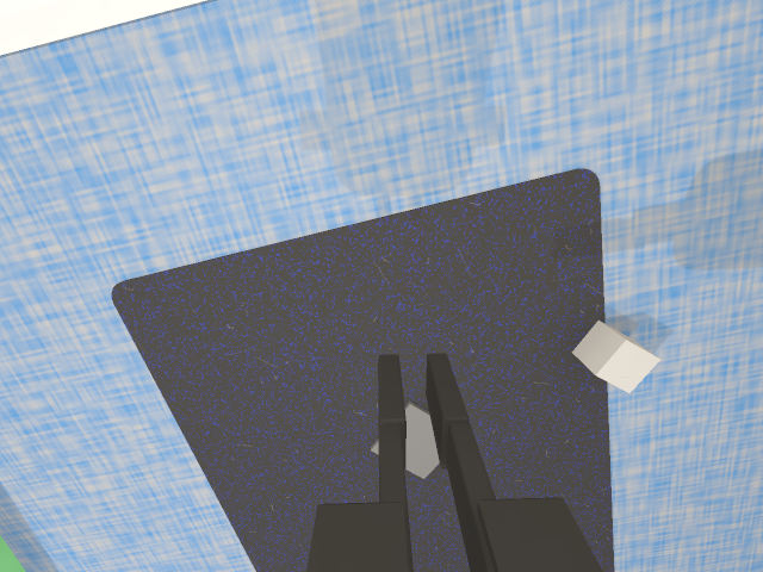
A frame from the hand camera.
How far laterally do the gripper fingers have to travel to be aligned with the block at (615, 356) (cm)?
12.6 centimeters to the right.
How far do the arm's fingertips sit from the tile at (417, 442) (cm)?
Around 16.2 centimeters.
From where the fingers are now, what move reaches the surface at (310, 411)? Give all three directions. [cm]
5.8 centimeters to the left; 10.1 centimeters down; 10.4 centimeters forward.
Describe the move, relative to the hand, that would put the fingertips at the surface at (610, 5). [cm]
10.3 centimeters to the right; 13.5 centimeters up; 11.1 centimeters forward.
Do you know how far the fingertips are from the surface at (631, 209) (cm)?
Around 17.8 centimeters.
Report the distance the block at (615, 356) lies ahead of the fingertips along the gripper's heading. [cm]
Around 7.9 centimeters.
